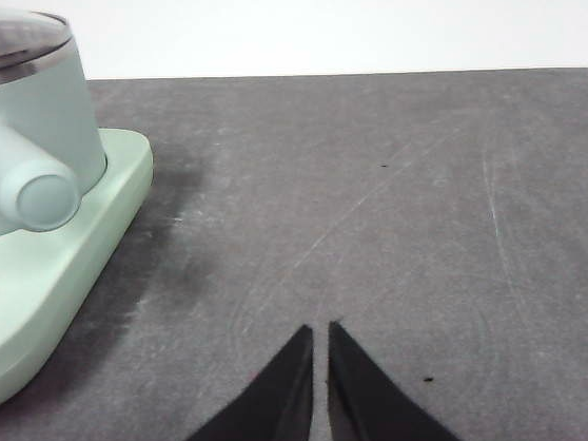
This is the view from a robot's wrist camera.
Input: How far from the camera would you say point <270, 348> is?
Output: 10.5 in.
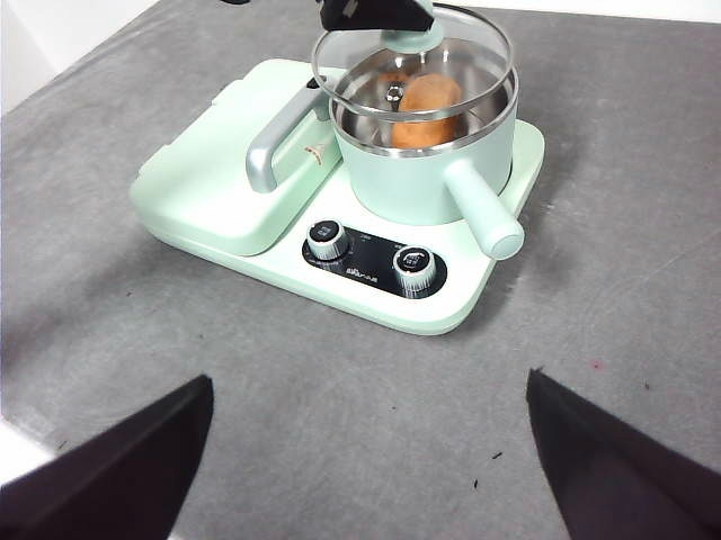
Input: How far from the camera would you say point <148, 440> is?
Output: 3.6 in.
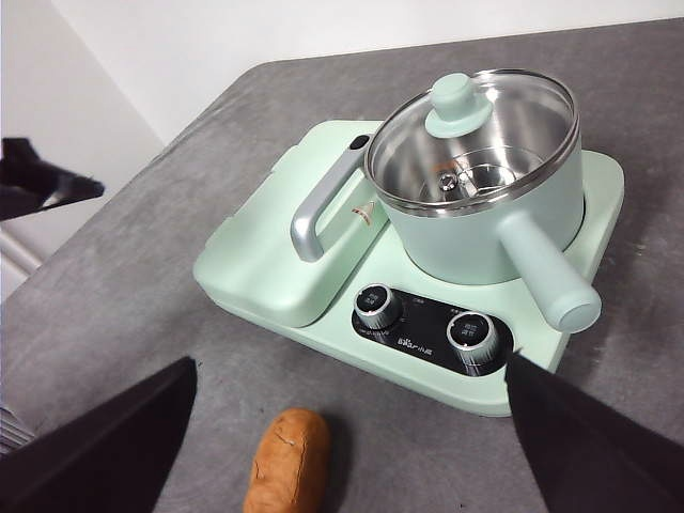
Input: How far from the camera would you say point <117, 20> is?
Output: 48.5 in.
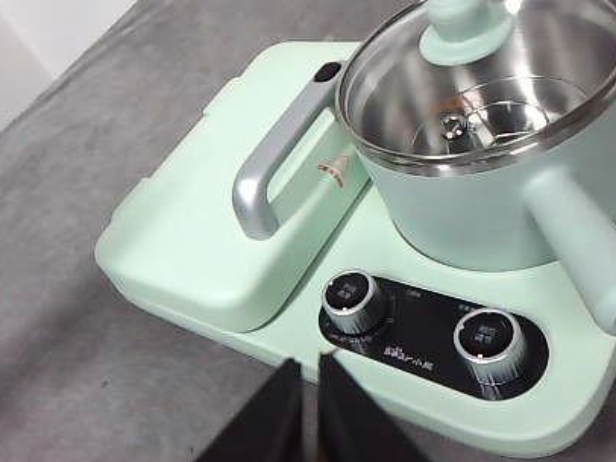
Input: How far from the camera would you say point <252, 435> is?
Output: 3.6 in.
